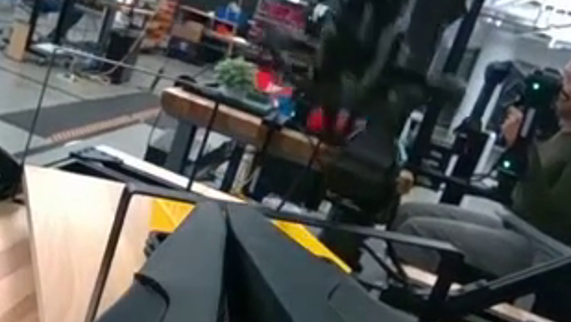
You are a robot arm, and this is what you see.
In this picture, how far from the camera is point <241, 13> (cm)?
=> 484.5 cm
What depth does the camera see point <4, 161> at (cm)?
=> 62.6 cm
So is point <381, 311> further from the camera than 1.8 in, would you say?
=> yes
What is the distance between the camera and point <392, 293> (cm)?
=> 73.9 cm
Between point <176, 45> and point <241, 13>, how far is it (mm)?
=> 593 mm
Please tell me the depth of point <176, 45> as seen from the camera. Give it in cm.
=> 488.7 cm
